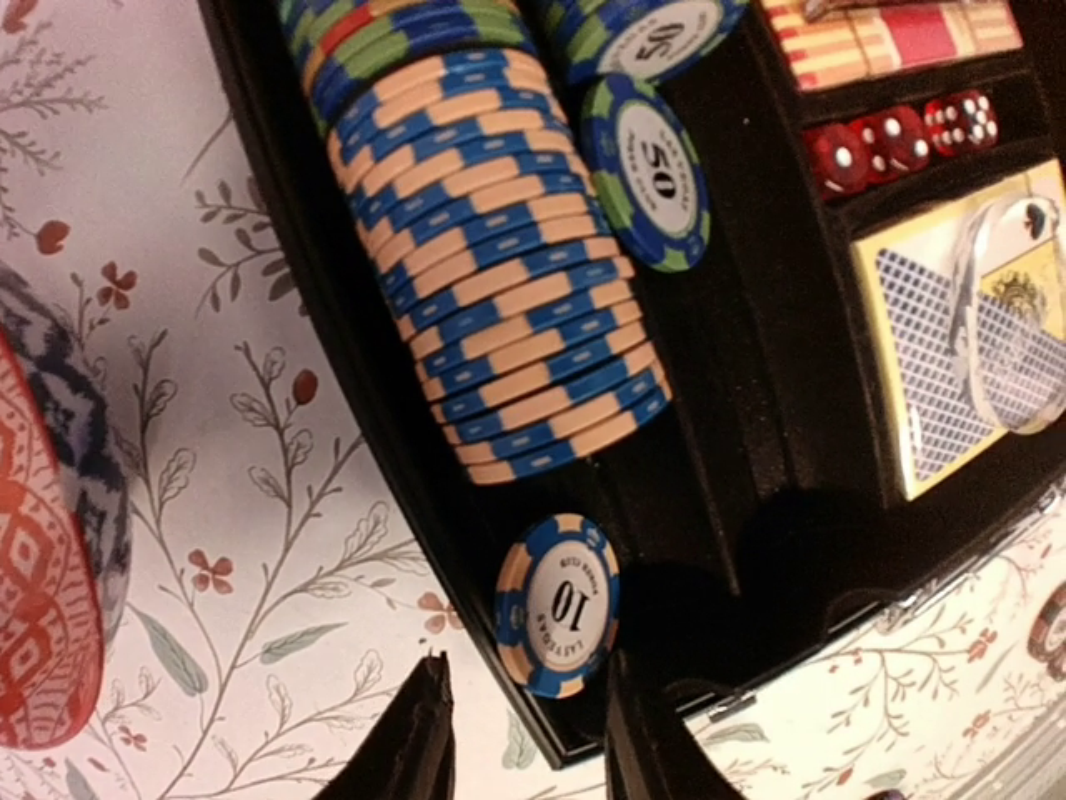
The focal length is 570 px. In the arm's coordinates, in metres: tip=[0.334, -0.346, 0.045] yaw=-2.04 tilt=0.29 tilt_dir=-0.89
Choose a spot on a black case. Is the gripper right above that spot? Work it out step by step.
Black case: pixel (753, 512)
Where the gripper would land: (525, 658)
Offset right in the image ≈ 0.059 m
Offset up in the image ≈ 0.015 m
Image right, in the arm's axes = (cos(yaw), sin(yaw)) = (cos(-2.04), sin(-2.04)) = (-0.452, -0.892)
Image up, in the arm's axes = (-sin(yaw), cos(yaw)) = (0.892, -0.452)
Move = offset right × image right + offset up × image up = 0.059 × (-0.452, -0.892) + 0.015 × (0.892, -0.452) = (-0.013, -0.059) m
Goal = tip + move = (0.334, -0.346) + (-0.013, -0.059) = (0.321, -0.405) m
Length of the move = √((-0.013)² + (-0.059)²) = 0.060 m
Lined up (within 0.02 m)? 0.060 ≥ 0.02, so no
